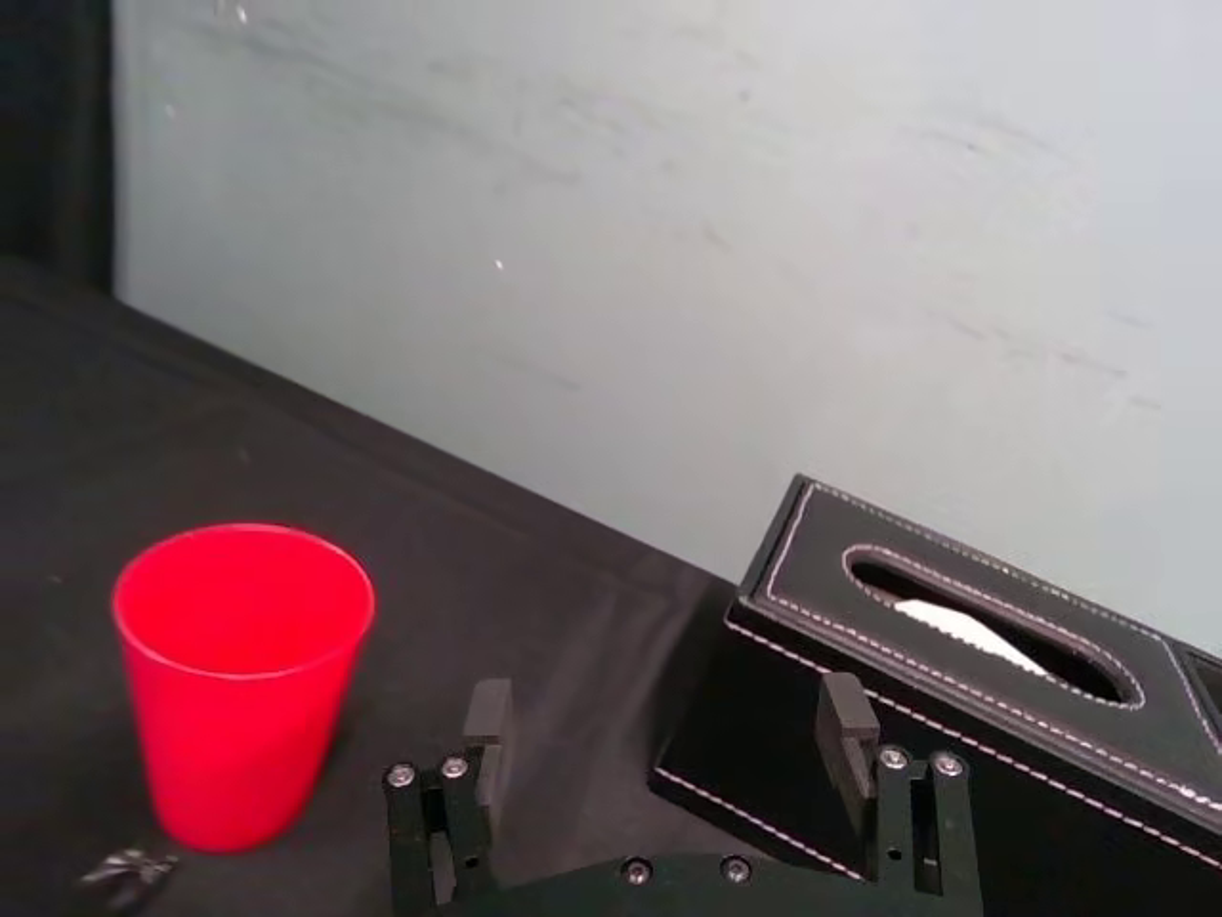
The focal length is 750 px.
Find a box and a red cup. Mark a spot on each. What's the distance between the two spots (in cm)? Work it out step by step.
Box: pixel (1089, 744), depth ≈ 23.1 cm
Red cup: pixel (243, 619), depth ≈ 24.2 cm
Difference in the image plane ≈ 27.0 cm
Depth difference = 24.2 − 23.1 = 1.1 cm
Total distance = √(difference in the image plane² + depth difference²) = √(27.0² + 1.1²) = 27.0 cm
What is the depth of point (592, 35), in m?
0.632
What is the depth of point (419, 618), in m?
0.335
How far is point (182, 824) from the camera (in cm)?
21.4
